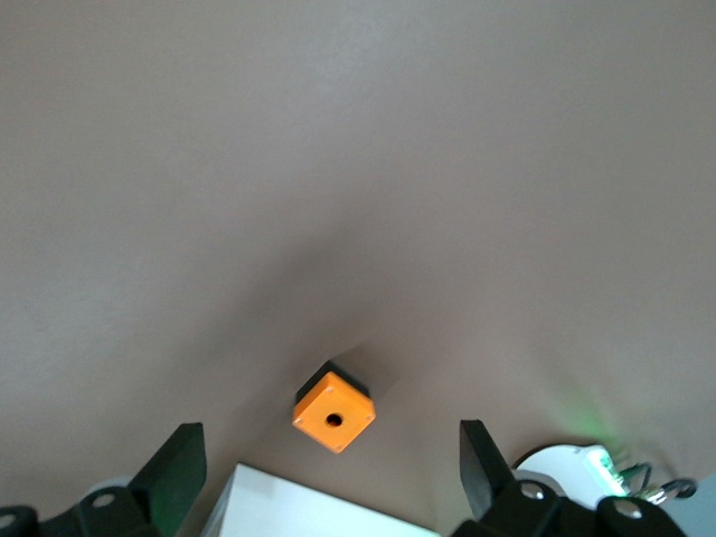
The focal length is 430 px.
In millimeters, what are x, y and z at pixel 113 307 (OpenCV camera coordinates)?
(-310, 46, 540)

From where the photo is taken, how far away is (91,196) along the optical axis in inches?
19.54

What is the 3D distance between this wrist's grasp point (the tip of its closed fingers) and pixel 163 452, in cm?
6.3

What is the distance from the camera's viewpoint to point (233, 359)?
0.576m

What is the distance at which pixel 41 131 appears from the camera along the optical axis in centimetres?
47.1

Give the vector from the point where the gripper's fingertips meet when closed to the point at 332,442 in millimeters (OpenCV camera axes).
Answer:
(-25, 163, 394)

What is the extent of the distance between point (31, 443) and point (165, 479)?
25.20 inches

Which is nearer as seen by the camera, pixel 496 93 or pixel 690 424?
pixel 496 93

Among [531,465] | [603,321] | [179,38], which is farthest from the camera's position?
[531,465]

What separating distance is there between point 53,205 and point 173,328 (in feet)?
0.651

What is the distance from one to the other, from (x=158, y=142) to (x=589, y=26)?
50.3cm

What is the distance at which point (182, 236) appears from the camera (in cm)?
52.0

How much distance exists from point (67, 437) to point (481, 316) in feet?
1.947

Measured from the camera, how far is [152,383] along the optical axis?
1.894 feet

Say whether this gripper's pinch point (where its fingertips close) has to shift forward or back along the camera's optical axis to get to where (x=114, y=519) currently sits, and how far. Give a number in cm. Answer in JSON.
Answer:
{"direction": "back", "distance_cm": 6.7}

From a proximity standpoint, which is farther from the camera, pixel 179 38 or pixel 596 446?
pixel 596 446

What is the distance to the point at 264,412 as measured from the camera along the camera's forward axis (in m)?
0.606

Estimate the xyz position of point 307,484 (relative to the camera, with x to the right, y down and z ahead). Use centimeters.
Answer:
(-8.1, 32.5, 65.2)

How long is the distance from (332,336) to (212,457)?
0.844 feet

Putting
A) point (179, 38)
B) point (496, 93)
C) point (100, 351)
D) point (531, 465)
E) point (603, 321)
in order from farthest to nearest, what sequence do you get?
point (531, 465)
point (603, 321)
point (100, 351)
point (496, 93)
point (179, 38)

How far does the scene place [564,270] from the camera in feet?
1.893

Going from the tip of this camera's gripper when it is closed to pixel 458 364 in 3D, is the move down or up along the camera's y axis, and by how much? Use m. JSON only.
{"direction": "down", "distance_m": 0.072}

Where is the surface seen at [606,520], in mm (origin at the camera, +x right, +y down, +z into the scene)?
(53, 54, 92)

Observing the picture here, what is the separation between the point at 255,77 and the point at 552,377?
0.563m

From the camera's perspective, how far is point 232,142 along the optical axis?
49.1cm

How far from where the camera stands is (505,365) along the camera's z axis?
61.6 cm

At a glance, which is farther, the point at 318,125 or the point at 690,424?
the point at 690,424
